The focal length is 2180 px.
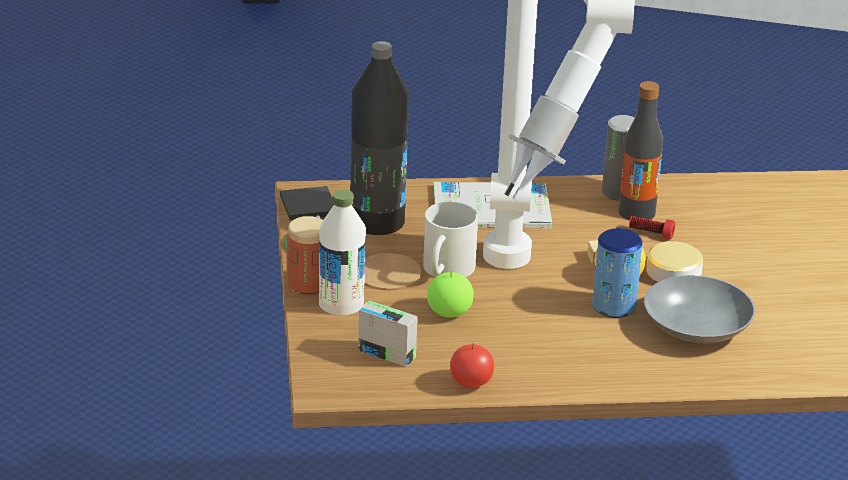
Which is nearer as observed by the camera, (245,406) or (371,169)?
(371,169)

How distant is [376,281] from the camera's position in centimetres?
331.6

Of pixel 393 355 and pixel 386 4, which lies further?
pixel 386 4

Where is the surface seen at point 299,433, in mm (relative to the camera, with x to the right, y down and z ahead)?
(-259, 403, 4538)

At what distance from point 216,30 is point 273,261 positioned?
1.22 meters

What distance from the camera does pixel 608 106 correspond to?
5.80 metres

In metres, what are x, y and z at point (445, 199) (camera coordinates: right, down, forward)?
(0.035, -0.065, 3.520)

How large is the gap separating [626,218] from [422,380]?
564 mm

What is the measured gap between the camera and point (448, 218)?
3.37 m

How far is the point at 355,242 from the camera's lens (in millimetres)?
3183

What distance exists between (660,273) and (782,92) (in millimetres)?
2687

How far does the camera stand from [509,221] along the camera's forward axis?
10.932 feet

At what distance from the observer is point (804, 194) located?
11.776 ft

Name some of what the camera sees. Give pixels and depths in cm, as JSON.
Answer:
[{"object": "bowl", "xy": [699, 308], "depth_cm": 328.2}, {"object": "box", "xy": [387, 333], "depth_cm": 312.1}]

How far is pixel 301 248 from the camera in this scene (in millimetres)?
3238

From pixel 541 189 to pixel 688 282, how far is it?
0.37m

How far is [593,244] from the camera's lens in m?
3.39
